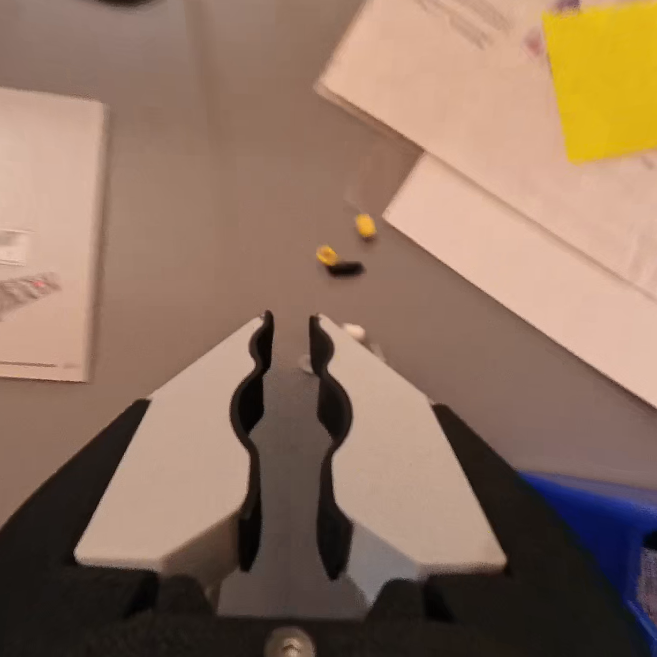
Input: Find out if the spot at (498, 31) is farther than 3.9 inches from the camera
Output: yes
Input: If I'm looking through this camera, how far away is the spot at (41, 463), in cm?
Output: 17.8 centimetres or so.
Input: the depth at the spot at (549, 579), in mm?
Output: 62 millimetres, roughly.
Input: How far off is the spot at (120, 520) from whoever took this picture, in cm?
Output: It's about 6.4 centimetres away.
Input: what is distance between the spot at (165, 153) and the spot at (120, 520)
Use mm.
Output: Estimated: 181 millimetres.
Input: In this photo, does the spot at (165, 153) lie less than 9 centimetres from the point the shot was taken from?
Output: no
